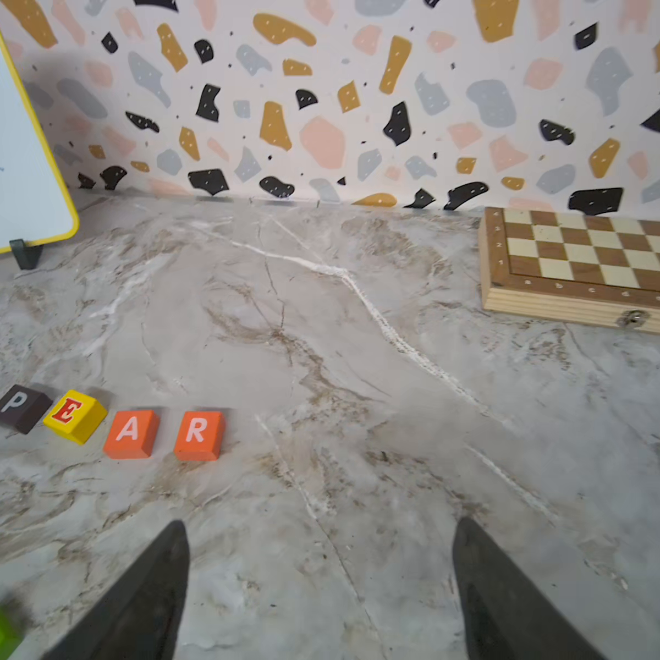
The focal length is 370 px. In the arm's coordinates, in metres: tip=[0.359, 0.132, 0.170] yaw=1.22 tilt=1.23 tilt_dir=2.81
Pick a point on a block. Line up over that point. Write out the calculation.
Block: at (75, 416)
Where the gripper would land: (338, 632)
Error right in the image ≈ -0.197 m
Error up in the image ≈ 0.117 m
Image right, in the arm's axes = (cos(yaw), sin(yaw)) = (cos(1.22), sin(1.22)) = (0.344, 0.939)
Image up, in the arm's axes = (-sin(yaw), cos(yaw)) = (-0.939, 0.344)
Move = error right × image right + error up × image up = -0.197 × (0.344, 0.939) + 0.117 × (-0.939, 0.344) = (-0.178, -0.145) m
Goal = tip + move = (0.359, 0.132) + (-0.178, -0.145) = (0.181, -0.013) m
Length of the move = √((-0.178)² + (-0.145)²) = 0.230 m
Lined up already (within 0.02 m)? 0.230 ≥ 0.02, so no
